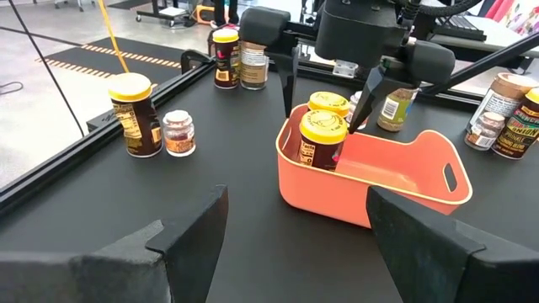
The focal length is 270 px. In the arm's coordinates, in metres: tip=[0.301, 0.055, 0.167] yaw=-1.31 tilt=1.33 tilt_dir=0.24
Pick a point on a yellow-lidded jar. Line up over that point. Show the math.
Yellow-lidded jar: pixel (322, 125)
Going straight down, the gripper lands: below the image
Offset right in the image ≈ 0.046 m
Offset up in the image ≈ 0.168 m
Image right, in the arm's axes = (cos(yaw), sin(yaw)) = (cos(-1.31), sin(-1.31)) = (0.258, -0.966)
Image up, in the arm's axes = (-sin(yaw), cos(yaw)) = (0.966, 0.258)
Move = offset right * image right + offset up * image up = 0.046 * (0.258, -0.966) + 0.168 * (0.966, 0.258) = (0.174, -0.001) m
Goal = tip + move = (0.301, 0.055) + (0.174, -0.001) = (0.475, 0.054) m
Length of the move = sqrt(0.174^2 + (-0.001)^2) = 0.174 m
Lined up already (within 0.02 m)? 0.174 >= 0.02, so no
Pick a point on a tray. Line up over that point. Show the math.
Tray: pixel (416, 167)
Going straight down, the gripper lands: below the image
Offset right in the image ≈ 0.201 m
Offset up in the image ≈ 0.222 m
Image right, in the arm's axes = (cos(yaw), sin(yaw)) = (cos(-1.31), sin(-1.31)) = (0.258, -0.966)
Image up, in the arm's axes = (-sin(yaw), cos(yaw)) = (0.966, 0.258)
Move = offset right * image right + offset up * image up = 0.201 * (0.258, -0.966) + 0.222 * (0.966, 0.258) = (0.266, -0.137) m
Goal = tip + move = (0.301, 0.055) + (0.266, -0.137) = (0.567, -0.082) m
Length of the move = sqrt(0.266^2 + (-0.137)^2) = 0.299 m
Lined up already (within 0.02 m)? 0.299 >= 0.02, so no
